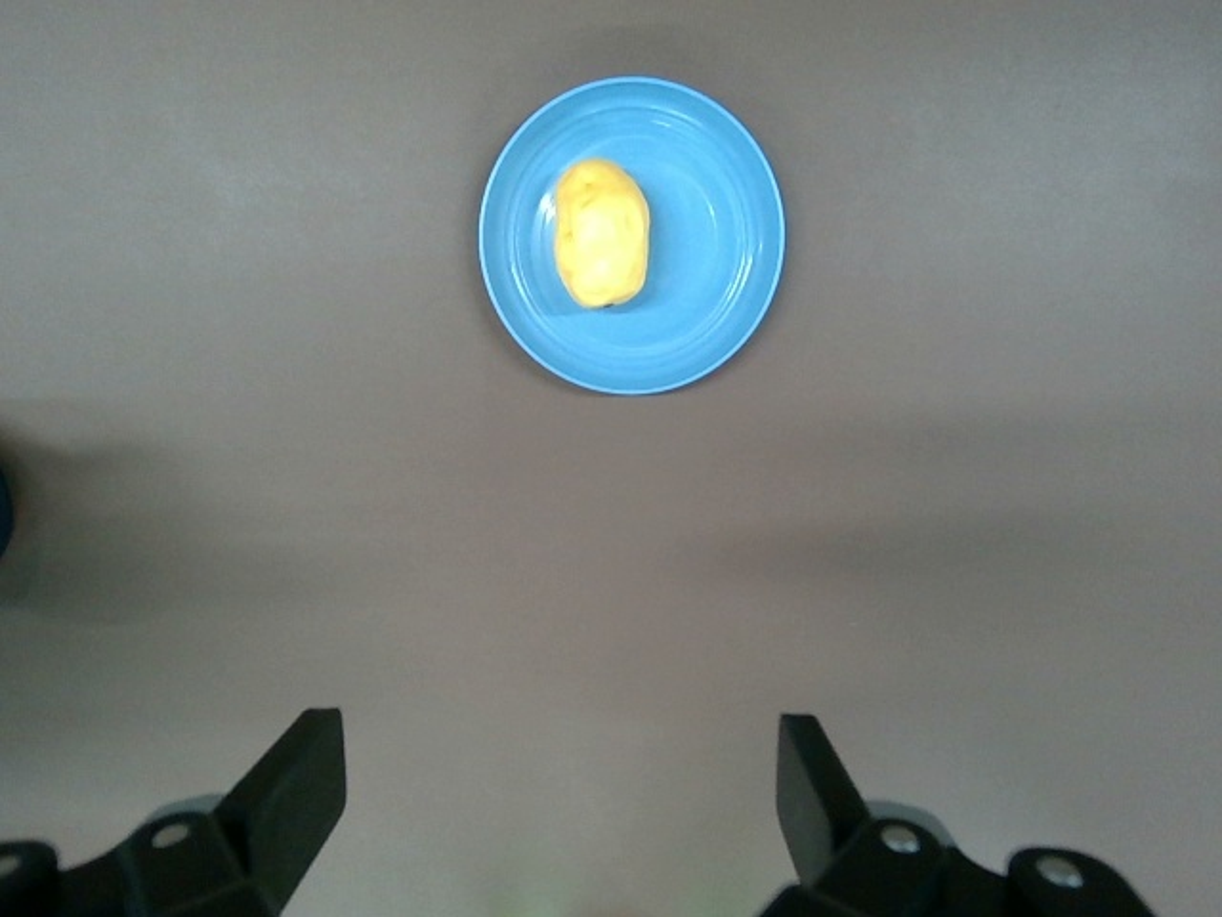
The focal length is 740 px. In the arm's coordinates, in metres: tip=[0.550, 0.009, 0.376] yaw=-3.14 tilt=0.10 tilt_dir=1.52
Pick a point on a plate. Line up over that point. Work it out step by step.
Plate: pixel (701, 170)
Going straight down, the gripper lands at: (597, 428)
Offset right in the image: about 0.072 m
Offset up in the image: about 0.174 m
Image right, in the arm's axes = (cos(yaw), sin(yaw)) = (cos(-3.14), sin(-3.14)) = (-1.000, -0.002)
Image up, in the arm's axes = (-sin(yaw), cos(yaw)) = (0.002, -1.000)
Move = offset right * image right + offset up * image up = 0.072 * (-1.000, -0.002) + 0.174 * (0.002, -1.000) = (-0.072, -0.174) m
Target = tip + move = (0.550, 0.009) + (-0.072, -0.174) = (0.478, -0.165) m
Distance to move = sqrt((-0.072)^2 + (-0.174)^2) = 0.188 m
Already lined up (within 0.02 m)? 0.188 >= 0.02, so no
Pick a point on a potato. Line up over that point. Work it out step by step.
Potato: pixel (600, 201)
Going straight down, the gripper lands at: (597, 428)
Offset right in the image: about 0.005 m
Offset up in the image: about 0.150 m
Image right, in the arm's axes = (cos(yaw), sin(yaw)) = (cos(-3.14), sin(-3.14)) = (-1.000, -0.002)
Image up, in the arm's axes = (-sin(yaw), cos(yaw)) = (0.002, -1.000)
Move = offset right * image right + offset up * image up = 0.005 * (-1.000, -0.002) + 0.150 * (0.002, -1.000) = (-0.005, -0.150) m
Target = tip + move = (0.550, 0.009) + (-0.005, -0.150) = (0.545, -0.141) m
Distance to move = sqrt((-0.005)^2 + (-0.150)^2) = 0.150 m
Already lined up (within 0.02 m)? 0.150 >= 0.02, so no
